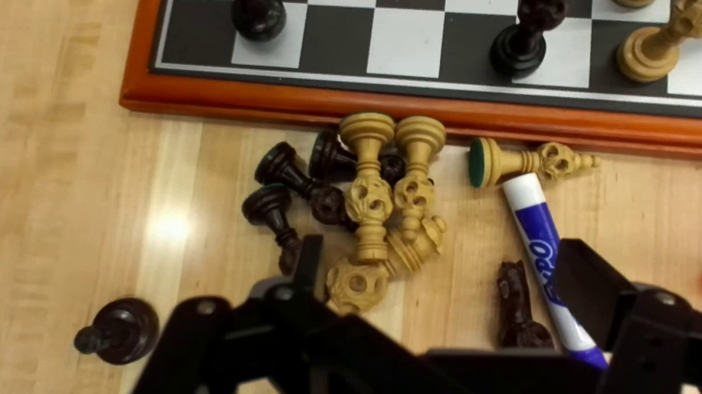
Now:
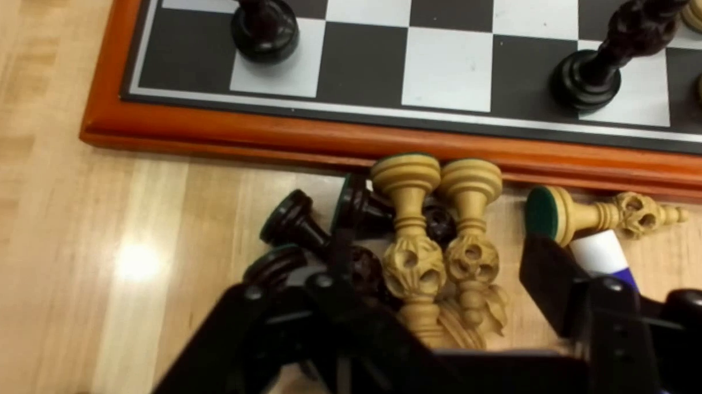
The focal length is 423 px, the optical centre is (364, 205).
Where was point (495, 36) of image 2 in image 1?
[447, 14]
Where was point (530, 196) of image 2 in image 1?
[471, 146]
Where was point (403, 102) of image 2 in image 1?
[368, 70]
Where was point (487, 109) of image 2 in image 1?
[436, 75]
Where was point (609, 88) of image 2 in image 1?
[534, 56]
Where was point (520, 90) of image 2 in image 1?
[465, 59]
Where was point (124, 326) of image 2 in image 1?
[157, 247]
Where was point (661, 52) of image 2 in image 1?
[585, 24]
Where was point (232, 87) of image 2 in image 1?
[233, 61]
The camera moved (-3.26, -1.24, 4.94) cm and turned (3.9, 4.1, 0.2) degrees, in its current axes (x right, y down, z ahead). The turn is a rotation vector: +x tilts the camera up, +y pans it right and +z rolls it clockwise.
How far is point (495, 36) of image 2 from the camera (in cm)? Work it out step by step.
In image 1: (447, 14)
Lens distortion: small
Without the rotation = (447, 14) rotated by (-3.9, -4.1, -0.2) degrees = (414, 49)
Disparity in x = 414 - 495 = -81 px
Pixels from centre = 414 - 364 = 50 px
Depth = (focal length * move right - pixels from centre * move ahead) / disparity = (423 * (-3.26) - 50 * 4.94) / (-81) = (-1378.98 - 247) / (-81) = -1625.98 / (-81) = 20.1 cm
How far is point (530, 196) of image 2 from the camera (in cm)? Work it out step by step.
In image 1: (471, 146)
Lens distortion: small
Without the rotation = (471, 146) rotated by (-3.9, -4.1, -0.2) degrees = (439, 175)
Disparity in x = 439 - 530 = -91 px
Pixels from centre = 439 - 364 = 75 px
Depth = (focal length * move right - pixels from centre * move ahead) / disparity = (423 * (-3.26) - 75 * 4.94) / (-91) = (-1378.98 - 370.5) / (-91) = -1749.48 / (-91) = 19.2 cm
